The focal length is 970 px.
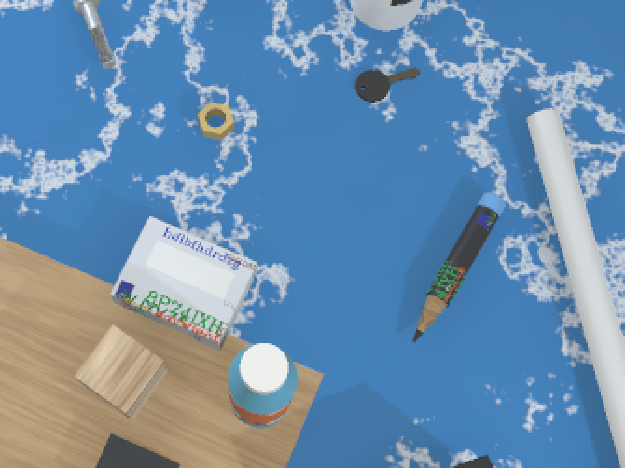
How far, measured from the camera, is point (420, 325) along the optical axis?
734 millimetres

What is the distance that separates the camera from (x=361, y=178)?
78.0 centimetres

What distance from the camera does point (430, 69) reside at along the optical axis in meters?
0.814

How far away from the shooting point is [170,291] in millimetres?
712

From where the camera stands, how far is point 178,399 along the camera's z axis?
0.715 m
